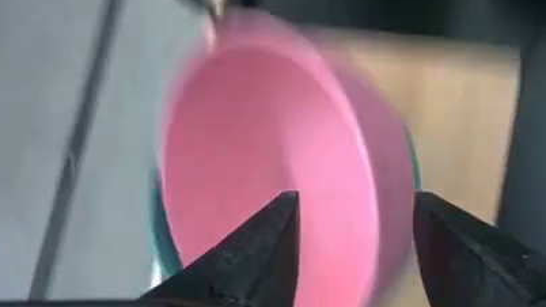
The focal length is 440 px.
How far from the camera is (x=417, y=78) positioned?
0.27m

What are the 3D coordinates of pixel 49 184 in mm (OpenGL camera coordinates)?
(-762, -103, -1597)

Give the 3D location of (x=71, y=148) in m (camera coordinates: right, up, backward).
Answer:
(-0.686, 0.019, -1.582)

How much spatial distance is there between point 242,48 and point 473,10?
20.0 centimetres

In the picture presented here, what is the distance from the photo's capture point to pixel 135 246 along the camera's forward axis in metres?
1.41

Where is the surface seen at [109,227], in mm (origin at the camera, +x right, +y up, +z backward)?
(-514, -233, -1465)

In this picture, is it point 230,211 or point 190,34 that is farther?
point 190,34

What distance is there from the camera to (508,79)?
25.0 centimetres

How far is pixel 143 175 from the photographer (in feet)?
4.73

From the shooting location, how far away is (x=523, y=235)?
26.7 centimetres

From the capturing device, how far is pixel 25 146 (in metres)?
1.67

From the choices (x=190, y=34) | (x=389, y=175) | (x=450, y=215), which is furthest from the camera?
(x=190, y=34)

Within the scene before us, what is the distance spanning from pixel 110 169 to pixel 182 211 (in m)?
1.34

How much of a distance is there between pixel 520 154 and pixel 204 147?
20.2 cm

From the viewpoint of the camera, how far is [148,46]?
1509 mm

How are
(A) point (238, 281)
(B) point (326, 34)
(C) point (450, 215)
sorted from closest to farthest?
(A) point (238, 281), (C) point (450, 215), (B) point (326, 34)

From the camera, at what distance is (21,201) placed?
5.374 feet

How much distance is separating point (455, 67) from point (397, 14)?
0.299 ft

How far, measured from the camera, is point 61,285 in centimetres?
150.9

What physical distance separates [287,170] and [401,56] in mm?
109

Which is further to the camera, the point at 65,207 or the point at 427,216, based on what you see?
the point at 65,207

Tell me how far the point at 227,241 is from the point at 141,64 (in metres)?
1.52

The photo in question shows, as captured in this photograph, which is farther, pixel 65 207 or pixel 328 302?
pixel 65 207
